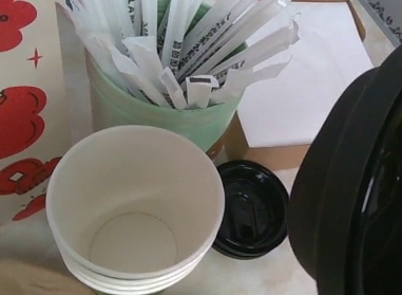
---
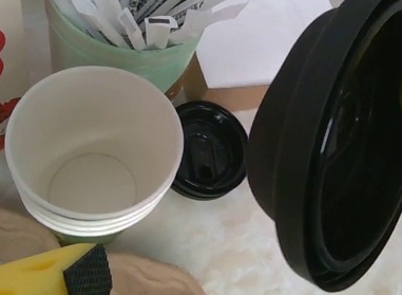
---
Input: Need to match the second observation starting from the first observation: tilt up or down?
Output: down
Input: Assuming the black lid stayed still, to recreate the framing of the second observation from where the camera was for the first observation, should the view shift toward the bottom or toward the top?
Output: toward the bottom
